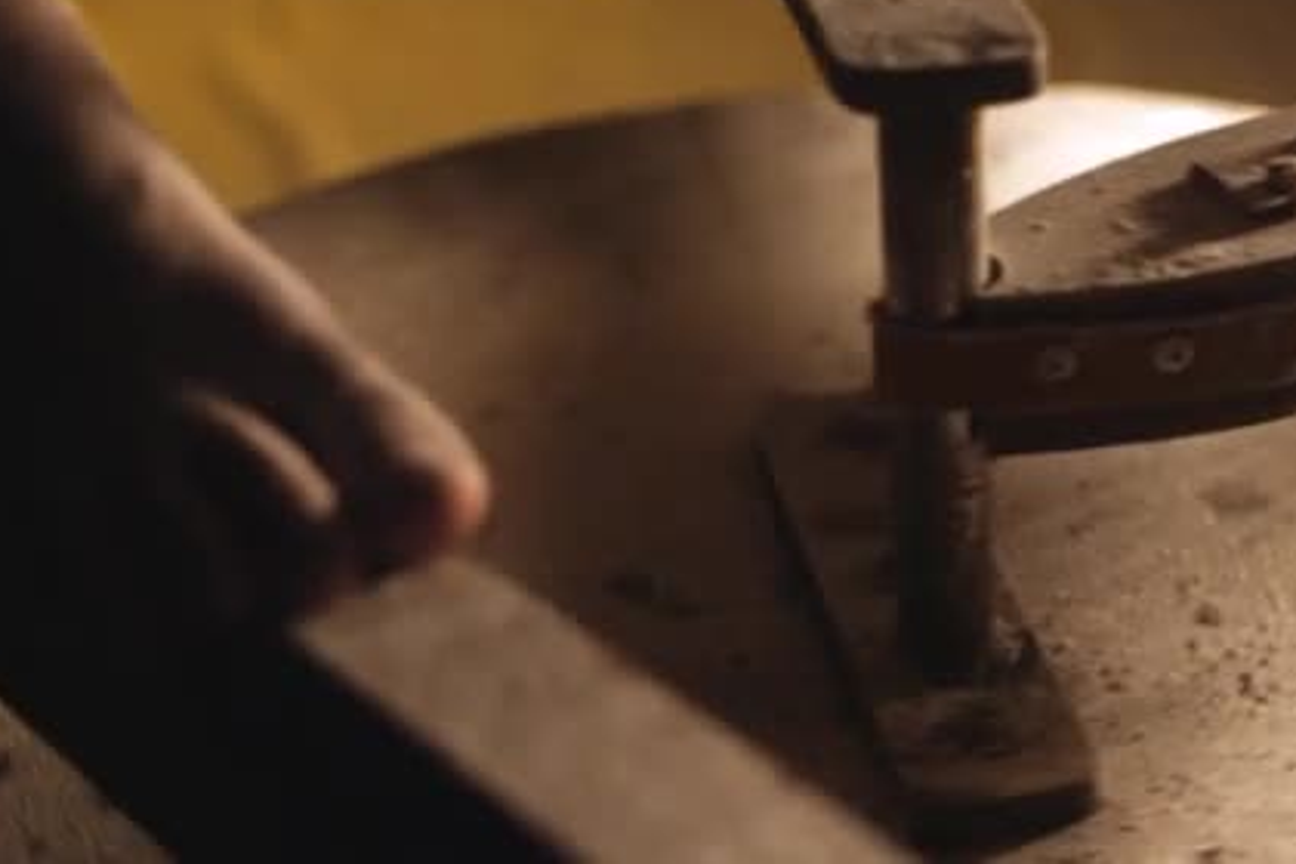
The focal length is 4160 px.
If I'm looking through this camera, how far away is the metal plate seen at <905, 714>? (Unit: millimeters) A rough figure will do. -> 1039 mm
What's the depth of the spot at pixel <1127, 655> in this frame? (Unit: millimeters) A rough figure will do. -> 1084 mm
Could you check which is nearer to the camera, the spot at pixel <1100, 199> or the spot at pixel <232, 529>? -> the spot at pixel <232, 529>
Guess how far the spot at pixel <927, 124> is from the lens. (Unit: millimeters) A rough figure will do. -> 949 mm
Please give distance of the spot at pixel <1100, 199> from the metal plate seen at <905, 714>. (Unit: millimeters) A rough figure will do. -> 140 mm
